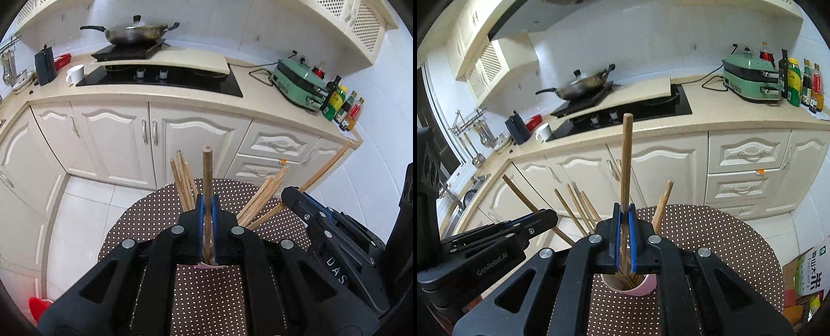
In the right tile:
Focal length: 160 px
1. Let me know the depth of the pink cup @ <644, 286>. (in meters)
~0.194 meters
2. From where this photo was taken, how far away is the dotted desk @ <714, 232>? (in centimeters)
~29.2 centimeters
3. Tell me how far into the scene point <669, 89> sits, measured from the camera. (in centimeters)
~56.9 centimeters
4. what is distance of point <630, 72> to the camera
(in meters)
~0.900 meters
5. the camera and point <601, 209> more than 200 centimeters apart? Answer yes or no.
no
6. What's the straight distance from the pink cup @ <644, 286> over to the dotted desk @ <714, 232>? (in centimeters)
~20.1 centimeters
